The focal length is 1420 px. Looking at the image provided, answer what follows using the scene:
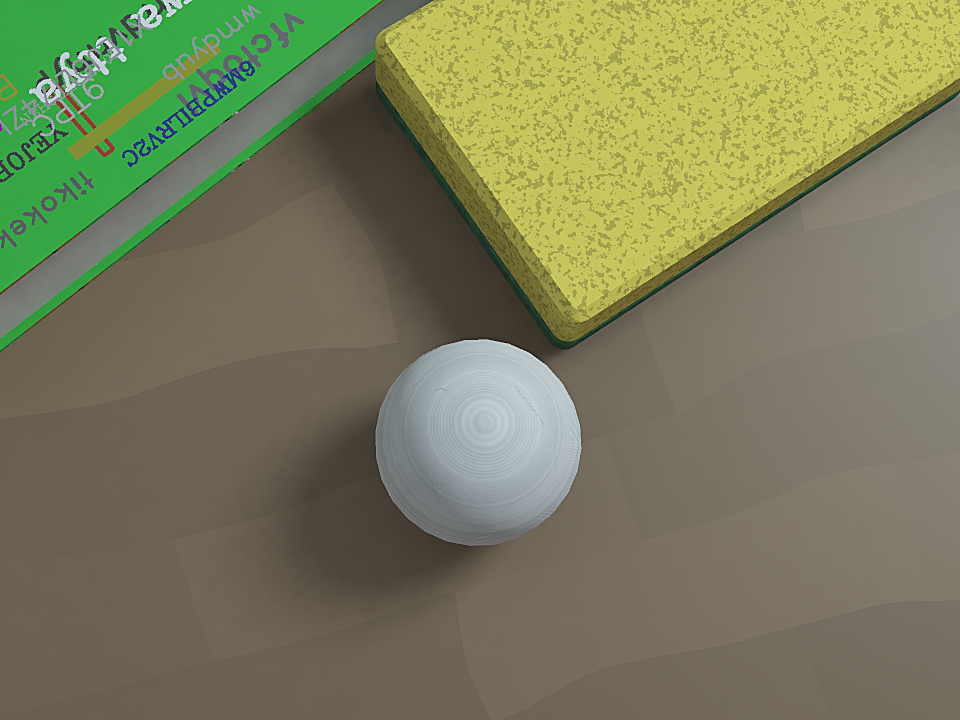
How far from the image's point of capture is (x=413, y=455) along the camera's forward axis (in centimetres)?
25.8

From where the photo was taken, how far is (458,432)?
10.02 inches

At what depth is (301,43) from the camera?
0.28 m

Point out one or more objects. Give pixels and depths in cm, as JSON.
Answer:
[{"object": "ball", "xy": [477, 442], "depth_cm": 25.4}]

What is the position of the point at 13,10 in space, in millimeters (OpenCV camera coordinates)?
(-93, -70, 282)

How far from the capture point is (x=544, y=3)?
291 millimetres

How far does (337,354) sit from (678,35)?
97 mm

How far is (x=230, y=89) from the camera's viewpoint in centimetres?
28.2

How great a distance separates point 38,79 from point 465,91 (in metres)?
0.08

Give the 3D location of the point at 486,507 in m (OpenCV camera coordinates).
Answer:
(0.001, 0.027, 0.258)

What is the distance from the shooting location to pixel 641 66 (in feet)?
0.95

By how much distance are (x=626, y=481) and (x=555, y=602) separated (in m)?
0.03

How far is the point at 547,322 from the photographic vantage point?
0.29 metres

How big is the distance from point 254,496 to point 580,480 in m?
0.07

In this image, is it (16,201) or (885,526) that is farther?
(885,526)

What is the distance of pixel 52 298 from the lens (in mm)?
294
